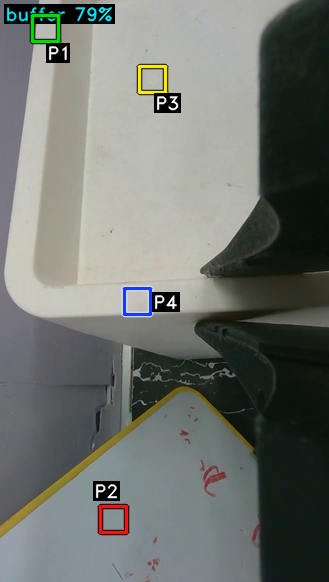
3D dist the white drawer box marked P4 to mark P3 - 6.1 inches.
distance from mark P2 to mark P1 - 12.5 inches.
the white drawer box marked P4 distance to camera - 4.9 inches.
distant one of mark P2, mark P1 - Mark P2.
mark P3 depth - 7.7 inches.
